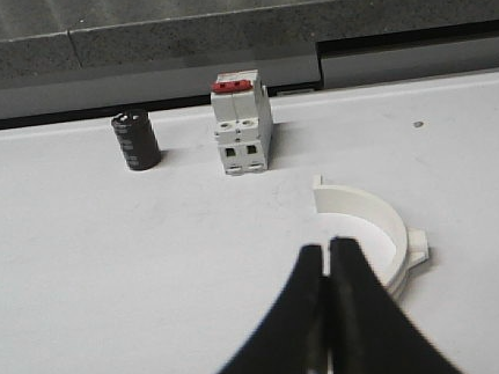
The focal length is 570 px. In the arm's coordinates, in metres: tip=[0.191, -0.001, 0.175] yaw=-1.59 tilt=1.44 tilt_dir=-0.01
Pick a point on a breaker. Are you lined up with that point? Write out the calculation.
Breaker: pixel (241, 105)
Going straight down, the gripper lands: below the picture
Offset right in the picture ≈ -0.086 m
Offset up in the picture ≈ 0.323 m
Picture right, in the arm's axes = (cos(yaw), sin(yaw)) = (cos(-1.59), sin(-1.59)) = (-0.019, -1.000)
Picture up, in the arm's axes = (-sin(yaw), cos(yaw)) = (1.000, -0.019)
Move = offset right × picture right + offset up × picture up = -0.086 × (-0.019, -1.000) + 0.323 × (1.000, -0.019) = (0.325, 0.080) m
Target = tip + move = (0.191, -0.001) + (0.325, 0.080) = (0.516, 0.079) m
Distance to move = √(0.325² + 0.080²) = 0.335 m
Lined up (within 0.02 m)? 0.335 ≥ 0.02, so no
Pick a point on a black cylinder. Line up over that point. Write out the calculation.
Black cylinder: pixel (131, 125)
Going straight down, the gripper lands: below the picture
Offset right in the picture ≈ -0.183 m
Offset up in the picture ≈ 0.336 m
Picture right, in the arm's axes = (cos(yaw), sin(yaw)) = (cos(-1.59), sin(-1.59)) = (-0.019, -1.000)
Picture up, in the arm's axes = (-sin(yaw), cos(yaw)) = (1.000, -0.019)
Move = offset right × picture right + offset up × picture up = -0.183 × (-0.019, -1.000) + 0.336 × (1.000, -0.019) = (0.339, 0.177) m
Target = tip + move = (0.191, -0.001) + (0.339, 0.177) = (0.530, 0.176) m
Distance to move = √(0.339² + 0.177²) = 0.382 m
Lined up before the move (within 0.02 m)? 0.382 ≥ 0.02, so no
